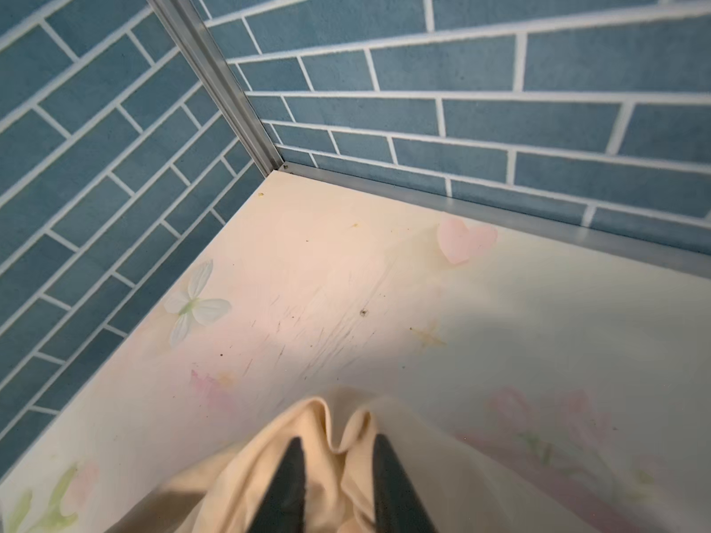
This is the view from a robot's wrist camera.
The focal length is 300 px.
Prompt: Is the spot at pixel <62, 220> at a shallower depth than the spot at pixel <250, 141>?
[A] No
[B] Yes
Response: B

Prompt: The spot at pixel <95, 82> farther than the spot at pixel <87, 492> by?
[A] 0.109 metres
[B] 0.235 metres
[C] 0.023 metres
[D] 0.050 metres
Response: D

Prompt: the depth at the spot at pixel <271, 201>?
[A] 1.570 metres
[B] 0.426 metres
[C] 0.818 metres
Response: B

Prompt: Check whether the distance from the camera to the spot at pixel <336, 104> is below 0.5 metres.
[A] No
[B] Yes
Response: B

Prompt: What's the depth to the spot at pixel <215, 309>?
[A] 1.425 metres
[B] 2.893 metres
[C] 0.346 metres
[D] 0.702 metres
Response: C

